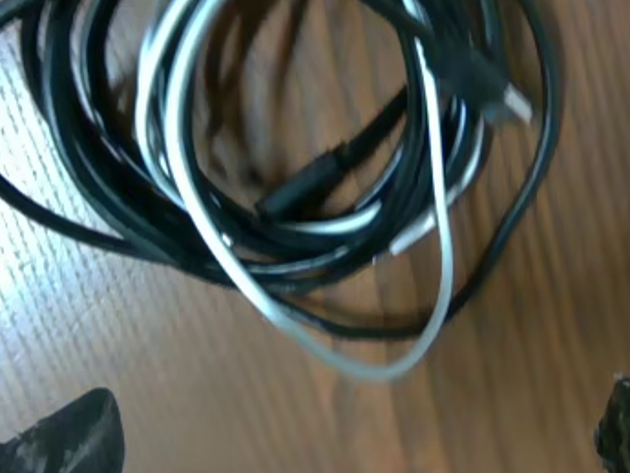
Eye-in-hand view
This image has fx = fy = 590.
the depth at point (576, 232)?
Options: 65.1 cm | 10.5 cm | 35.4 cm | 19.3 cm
19.3 cm
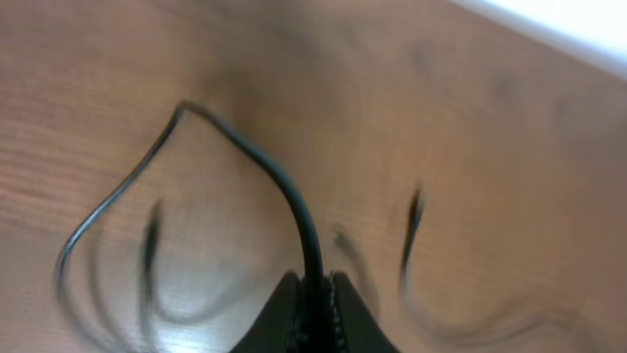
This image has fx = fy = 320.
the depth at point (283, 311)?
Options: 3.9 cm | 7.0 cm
7.0 cm
